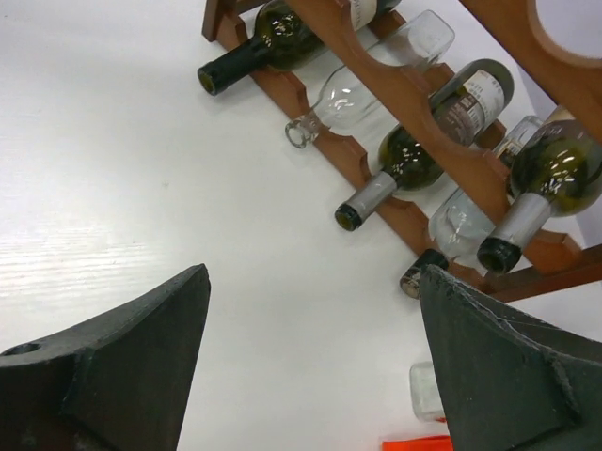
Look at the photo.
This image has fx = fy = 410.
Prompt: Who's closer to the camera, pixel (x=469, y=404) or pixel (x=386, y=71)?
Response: pixel (x=469, y=404)

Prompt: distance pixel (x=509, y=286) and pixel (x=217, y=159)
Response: roughly 31.0 cm

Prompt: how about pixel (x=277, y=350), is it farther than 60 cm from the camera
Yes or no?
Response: no

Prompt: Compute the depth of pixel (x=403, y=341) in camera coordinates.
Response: roughly 40.7 cm

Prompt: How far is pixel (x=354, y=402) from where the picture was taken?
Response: roughly 36.8 cm

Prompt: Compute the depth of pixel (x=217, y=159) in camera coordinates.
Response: roughly 41.1 cm

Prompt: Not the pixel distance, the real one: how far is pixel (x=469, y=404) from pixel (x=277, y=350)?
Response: roughly 28.0 cm

